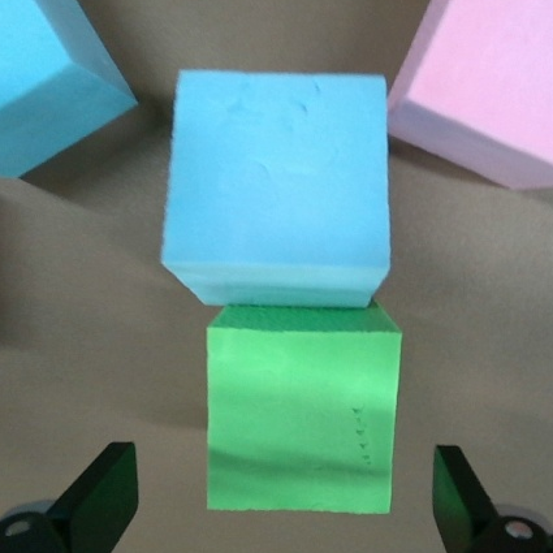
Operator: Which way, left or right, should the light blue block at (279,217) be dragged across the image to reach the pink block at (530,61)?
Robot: Right.
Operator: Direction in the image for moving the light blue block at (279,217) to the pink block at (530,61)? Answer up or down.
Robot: Up.
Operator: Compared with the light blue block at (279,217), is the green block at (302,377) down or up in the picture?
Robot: Down.
